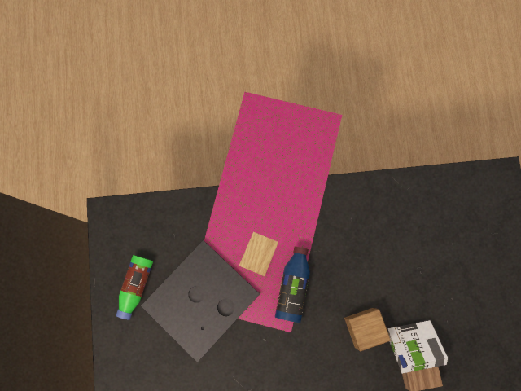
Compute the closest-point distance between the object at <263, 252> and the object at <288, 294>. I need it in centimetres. 3.4 cm.
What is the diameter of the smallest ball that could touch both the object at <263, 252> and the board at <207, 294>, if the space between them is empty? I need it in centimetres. 1.3 cm.
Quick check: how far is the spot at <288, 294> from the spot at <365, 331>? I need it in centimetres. 16.7 cm.
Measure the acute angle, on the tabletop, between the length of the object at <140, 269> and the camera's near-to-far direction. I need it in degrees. 19 deg.
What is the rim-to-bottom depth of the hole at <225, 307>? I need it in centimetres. 1.3 cm.
